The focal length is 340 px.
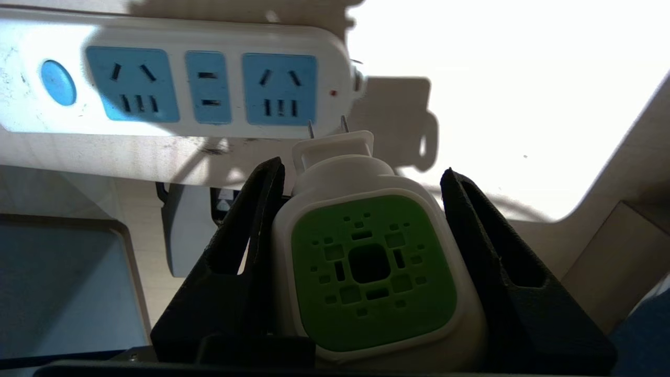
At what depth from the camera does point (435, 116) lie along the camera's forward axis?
0.208 m

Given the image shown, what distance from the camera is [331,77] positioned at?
6.33 inches

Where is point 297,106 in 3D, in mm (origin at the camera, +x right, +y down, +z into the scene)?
(-20, -41, 166)

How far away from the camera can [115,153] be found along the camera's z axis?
20.5cm

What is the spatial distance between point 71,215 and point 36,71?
48.64 inches

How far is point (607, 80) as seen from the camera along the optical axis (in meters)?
0.200

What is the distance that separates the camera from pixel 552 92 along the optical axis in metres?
0.203

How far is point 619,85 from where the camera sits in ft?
0.662

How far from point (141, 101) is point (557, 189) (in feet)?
0.882

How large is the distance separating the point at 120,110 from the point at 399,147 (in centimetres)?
15.6

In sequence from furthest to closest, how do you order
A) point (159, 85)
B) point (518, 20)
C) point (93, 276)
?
point (93, 276) > point (518, 20) > point (159, 85)

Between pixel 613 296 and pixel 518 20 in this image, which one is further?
pixel 613 296

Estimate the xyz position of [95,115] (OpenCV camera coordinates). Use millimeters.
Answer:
(-119, -36, 164)

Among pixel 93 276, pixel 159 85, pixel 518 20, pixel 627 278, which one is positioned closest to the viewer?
pixel 159 85

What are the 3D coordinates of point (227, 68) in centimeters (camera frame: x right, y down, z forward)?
(-5.0, -5.5, 15.3)

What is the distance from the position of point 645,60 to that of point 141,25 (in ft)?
0.887

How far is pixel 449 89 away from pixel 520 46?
44 mm

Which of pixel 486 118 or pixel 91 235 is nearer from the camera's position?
pixel 486 118

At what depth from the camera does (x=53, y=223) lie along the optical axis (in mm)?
1095

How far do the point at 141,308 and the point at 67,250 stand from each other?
39.8 centimetres

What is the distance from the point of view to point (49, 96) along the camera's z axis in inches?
6.29

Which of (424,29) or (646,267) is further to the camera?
(646,267)

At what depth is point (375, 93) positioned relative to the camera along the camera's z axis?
19.9 cm
